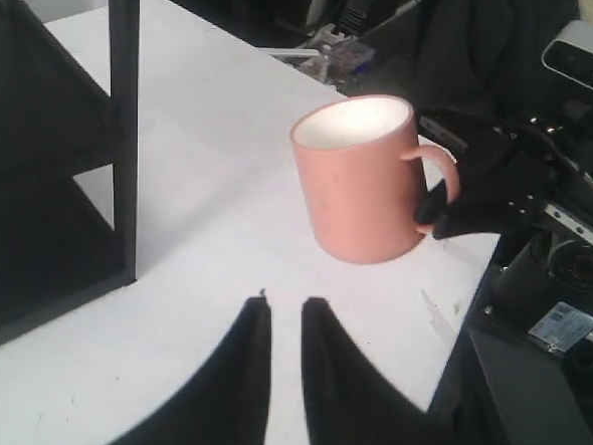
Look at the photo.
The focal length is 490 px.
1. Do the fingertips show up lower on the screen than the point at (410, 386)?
No.
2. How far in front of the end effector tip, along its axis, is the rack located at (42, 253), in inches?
13.0 in.
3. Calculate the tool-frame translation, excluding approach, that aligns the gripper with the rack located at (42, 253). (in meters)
Left by 0.230 m / down by 0.144 m.
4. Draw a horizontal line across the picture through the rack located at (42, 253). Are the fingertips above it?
No.
